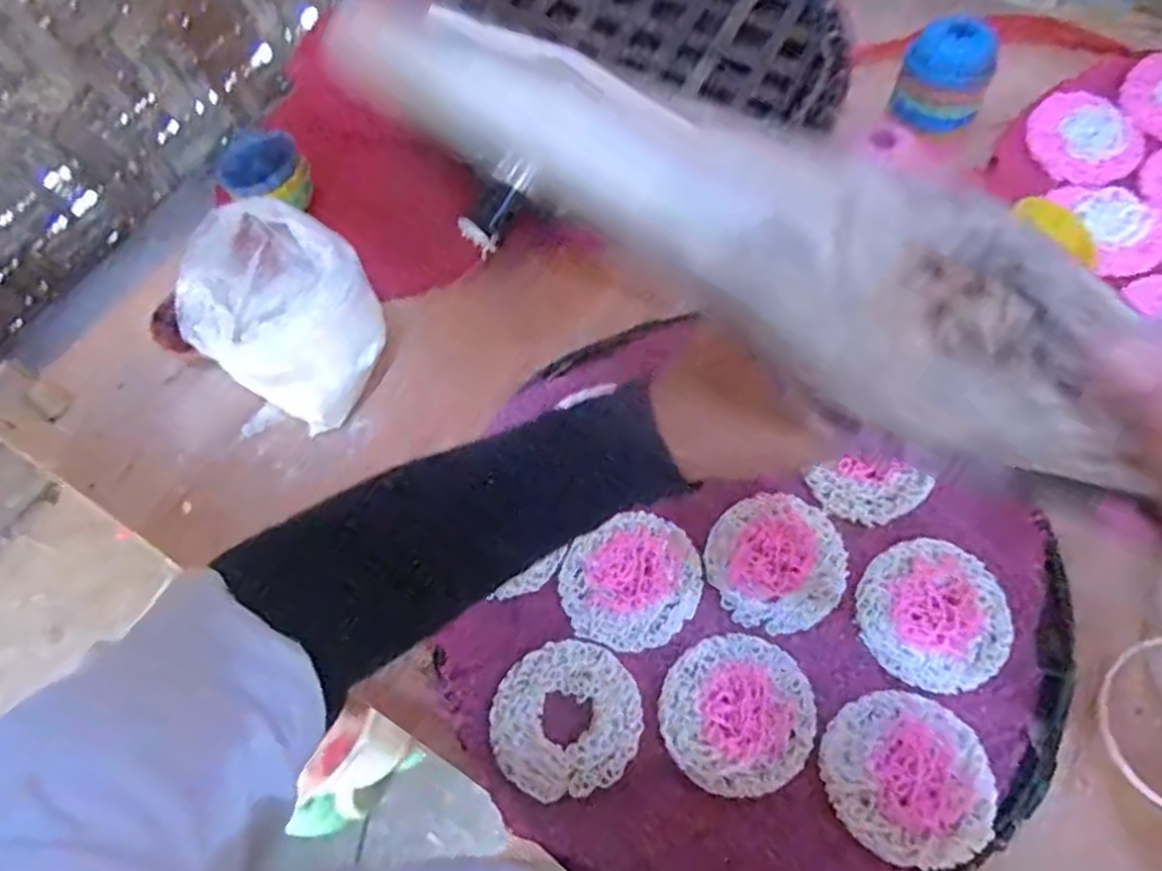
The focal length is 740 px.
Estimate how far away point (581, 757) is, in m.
0.400
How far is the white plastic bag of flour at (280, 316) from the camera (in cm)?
49.4
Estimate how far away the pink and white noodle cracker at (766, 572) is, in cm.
43.0
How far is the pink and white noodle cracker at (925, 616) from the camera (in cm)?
41.0
